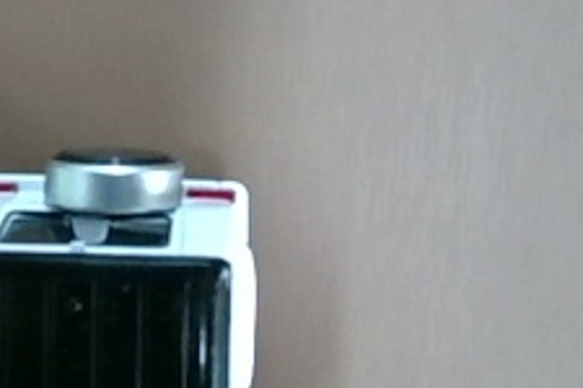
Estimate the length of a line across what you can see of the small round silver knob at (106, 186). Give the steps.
Actual size ≈ 2.0 cm
Edges: (44, 183), (182, 190)
Size in the image = √((182 − 44)² + (190 − 183)²) = 138 px
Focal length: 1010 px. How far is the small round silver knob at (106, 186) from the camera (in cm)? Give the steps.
Depth = focal length × actual size ÷ size in the image = 1010 × 2.0 ÷ 138 = 14.6 cm
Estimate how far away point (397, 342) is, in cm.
18.2
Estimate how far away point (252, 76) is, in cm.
18.0
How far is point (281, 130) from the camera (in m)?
0.180
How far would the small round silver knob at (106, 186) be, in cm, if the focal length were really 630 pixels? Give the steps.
Depth = focal length × actual size ÷ size in the image = 630 × 2.0 ÷ 138 = 9.1 cm
